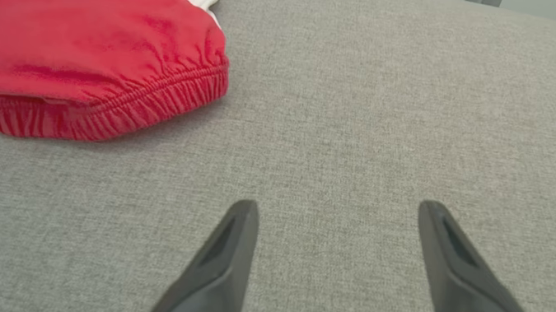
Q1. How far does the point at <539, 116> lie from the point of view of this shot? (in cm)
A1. Roughly 23.2 centimetres.

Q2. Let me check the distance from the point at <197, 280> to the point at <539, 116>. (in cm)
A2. About 23.9 centimetres.

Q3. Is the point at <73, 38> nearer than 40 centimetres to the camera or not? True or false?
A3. true

